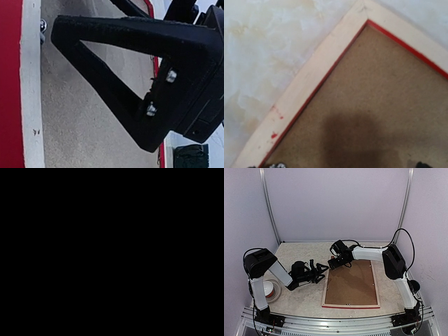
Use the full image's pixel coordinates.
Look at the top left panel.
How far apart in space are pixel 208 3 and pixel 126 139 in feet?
1.996

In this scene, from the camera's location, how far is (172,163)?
598 mm

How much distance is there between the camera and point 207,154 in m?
0.570

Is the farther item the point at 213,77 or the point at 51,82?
the point at 51,82

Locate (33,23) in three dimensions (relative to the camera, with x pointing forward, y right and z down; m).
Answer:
(0.124, -0.040, -0.030)

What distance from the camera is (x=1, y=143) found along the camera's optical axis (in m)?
0.114

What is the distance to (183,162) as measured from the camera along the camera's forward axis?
1.920ft

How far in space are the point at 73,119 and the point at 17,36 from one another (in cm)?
7.4

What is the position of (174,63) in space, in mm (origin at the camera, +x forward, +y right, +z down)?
(104, 26, -8)

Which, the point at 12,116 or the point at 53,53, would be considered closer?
the point at 12,116

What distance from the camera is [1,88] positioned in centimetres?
11.6

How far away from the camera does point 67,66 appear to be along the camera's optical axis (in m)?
0.167

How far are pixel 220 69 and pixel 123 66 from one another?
0.177 metres

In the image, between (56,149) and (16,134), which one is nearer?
(16,134)

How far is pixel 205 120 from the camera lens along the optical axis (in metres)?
0.132

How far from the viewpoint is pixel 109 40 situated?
0.375ft

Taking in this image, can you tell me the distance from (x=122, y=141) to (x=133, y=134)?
128 millimetres
